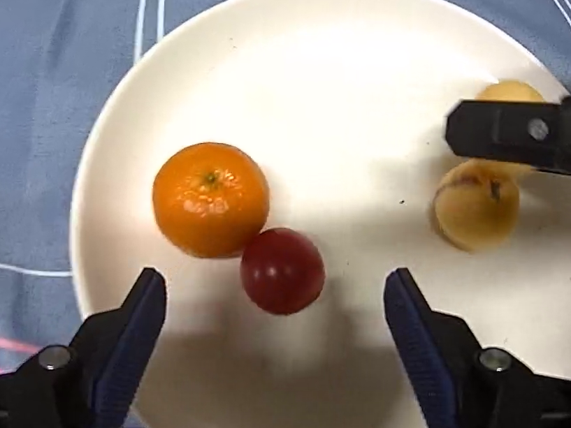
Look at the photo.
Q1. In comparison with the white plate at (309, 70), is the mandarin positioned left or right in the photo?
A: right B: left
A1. B

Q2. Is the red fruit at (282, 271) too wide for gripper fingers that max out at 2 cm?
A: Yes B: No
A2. A

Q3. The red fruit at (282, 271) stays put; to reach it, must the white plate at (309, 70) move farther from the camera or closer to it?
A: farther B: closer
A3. B

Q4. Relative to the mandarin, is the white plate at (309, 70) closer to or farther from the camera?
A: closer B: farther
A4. B

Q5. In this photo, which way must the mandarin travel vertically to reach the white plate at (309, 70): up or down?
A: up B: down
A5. A

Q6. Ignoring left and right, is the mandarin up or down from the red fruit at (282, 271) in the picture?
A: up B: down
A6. A

